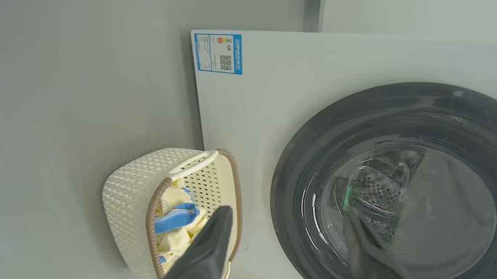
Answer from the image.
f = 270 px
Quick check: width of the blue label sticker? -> 6.4 cm
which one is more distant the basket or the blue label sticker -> the blue label sticker
